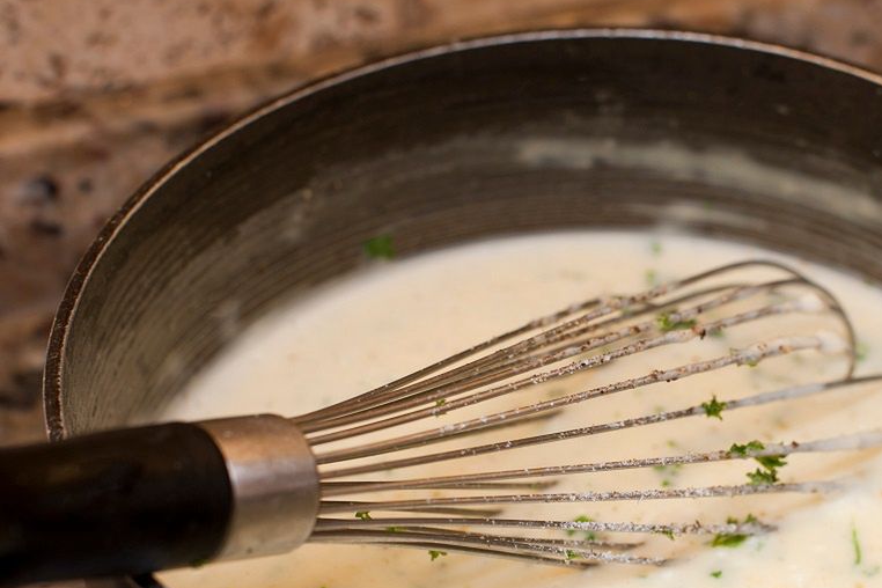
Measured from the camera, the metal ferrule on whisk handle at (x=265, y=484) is 38.8 cm away.
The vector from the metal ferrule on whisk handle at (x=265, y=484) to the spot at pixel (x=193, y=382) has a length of 12.8 cm.
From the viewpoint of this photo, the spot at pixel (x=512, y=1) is 55.8 cm away.
